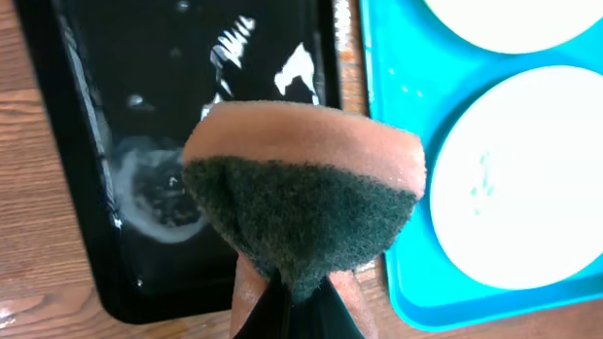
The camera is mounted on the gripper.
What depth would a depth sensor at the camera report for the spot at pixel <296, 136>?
6.5 cm.
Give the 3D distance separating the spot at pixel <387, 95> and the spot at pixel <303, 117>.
19.9 cm.
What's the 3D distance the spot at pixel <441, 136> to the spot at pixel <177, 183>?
21.5 cm.
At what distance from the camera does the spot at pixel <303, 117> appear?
6.7 cm.
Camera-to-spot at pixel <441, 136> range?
26.1 cm.
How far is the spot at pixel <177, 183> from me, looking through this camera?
24.2 cm.
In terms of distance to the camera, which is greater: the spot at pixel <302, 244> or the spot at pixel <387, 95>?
The spot at pixel <387, 95>.
